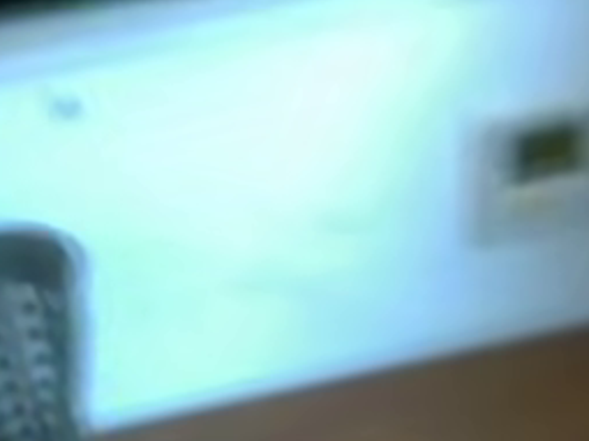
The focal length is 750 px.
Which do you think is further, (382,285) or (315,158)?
(382,285)

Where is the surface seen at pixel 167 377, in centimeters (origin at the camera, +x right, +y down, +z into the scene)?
(-12.6, 15.5, 72.7)

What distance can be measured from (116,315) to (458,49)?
0.38m

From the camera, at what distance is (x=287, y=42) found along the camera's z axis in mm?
595

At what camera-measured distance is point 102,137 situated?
59.7 centimetres

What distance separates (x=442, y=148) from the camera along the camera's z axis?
670 millimetres

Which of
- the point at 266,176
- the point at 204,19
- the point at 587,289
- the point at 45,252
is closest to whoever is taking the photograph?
the point at 45,252

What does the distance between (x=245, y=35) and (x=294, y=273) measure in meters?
0.23

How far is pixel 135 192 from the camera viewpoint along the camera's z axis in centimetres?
62.5

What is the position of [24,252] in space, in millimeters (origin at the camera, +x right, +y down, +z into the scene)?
(-191, 23, 520)

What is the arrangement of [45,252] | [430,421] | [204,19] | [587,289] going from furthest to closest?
[587,289] > [430,421] > [204,19] > [45,252]

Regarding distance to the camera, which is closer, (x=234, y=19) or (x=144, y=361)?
(x=234, y=19)

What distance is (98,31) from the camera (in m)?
0.56

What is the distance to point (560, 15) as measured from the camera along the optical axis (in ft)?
2.08

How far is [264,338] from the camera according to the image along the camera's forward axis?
28.73 inches

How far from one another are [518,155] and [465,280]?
0.14 m

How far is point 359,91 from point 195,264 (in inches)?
8.18

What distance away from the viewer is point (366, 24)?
0.60m

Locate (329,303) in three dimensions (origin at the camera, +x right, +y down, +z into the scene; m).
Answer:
(0.033, 0.081, 0.727)

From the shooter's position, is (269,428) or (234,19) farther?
(269,428)

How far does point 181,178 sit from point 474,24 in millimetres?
269

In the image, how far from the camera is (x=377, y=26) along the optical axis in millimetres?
605

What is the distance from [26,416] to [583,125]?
542 mm
